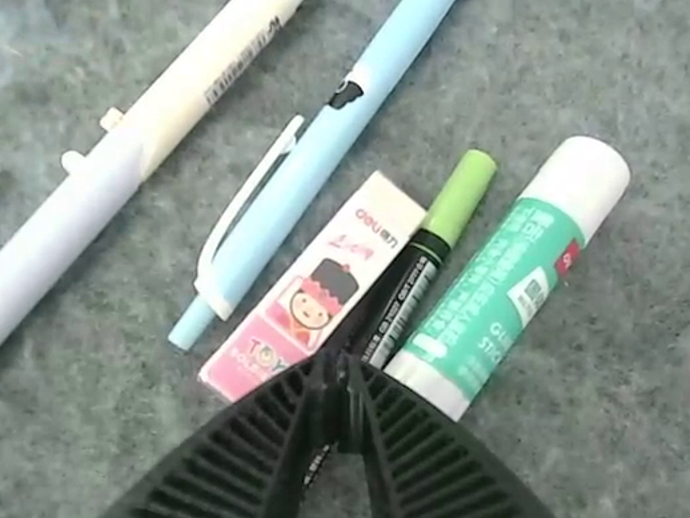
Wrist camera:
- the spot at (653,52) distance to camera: 7 inches
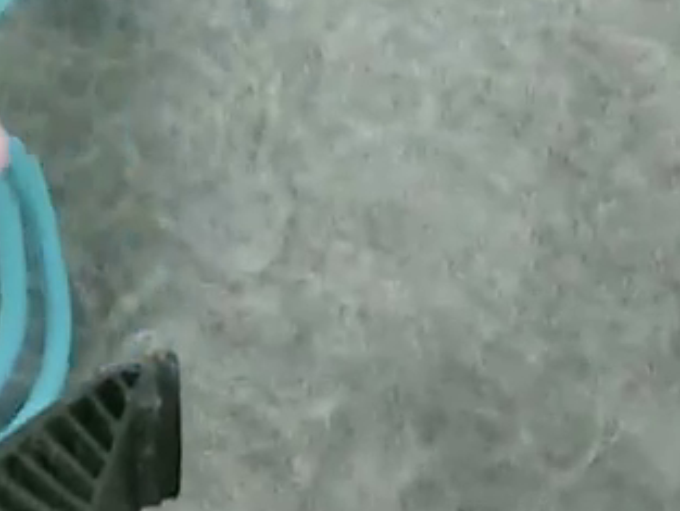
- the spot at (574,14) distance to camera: 10 inches
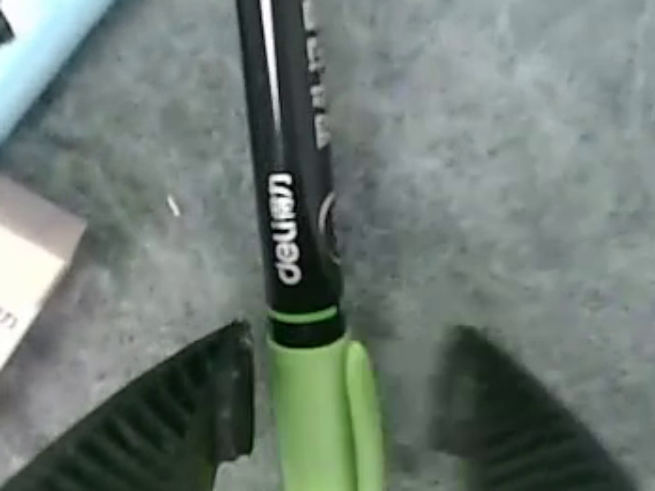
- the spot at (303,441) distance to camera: 5 inches
